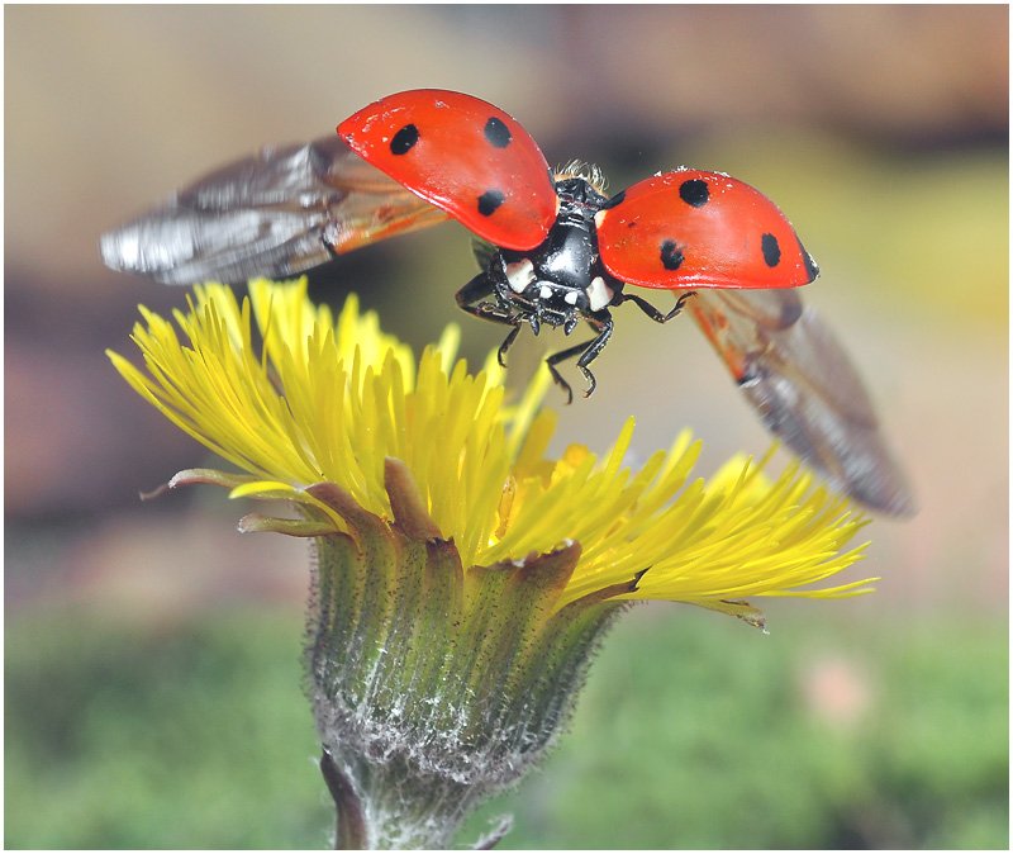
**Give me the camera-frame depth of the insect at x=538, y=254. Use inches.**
The depth is 1.6in.

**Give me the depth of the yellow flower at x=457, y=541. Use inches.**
The depth is 1.5in.

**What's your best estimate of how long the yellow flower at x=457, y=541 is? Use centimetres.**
1.8cm end to end.

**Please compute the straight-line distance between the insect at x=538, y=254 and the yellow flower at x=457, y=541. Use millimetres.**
It comes to 7mm.

